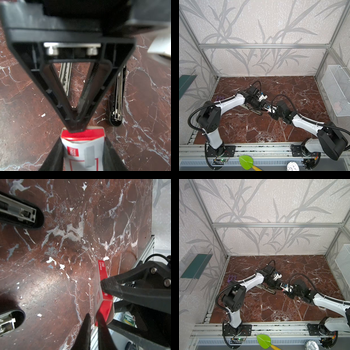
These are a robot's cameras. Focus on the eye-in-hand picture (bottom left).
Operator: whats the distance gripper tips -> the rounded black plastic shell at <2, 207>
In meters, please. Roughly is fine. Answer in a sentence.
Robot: Distance from the claw tips to the rounded black plastic shell at <2, 207> is estimated at 0.13m.
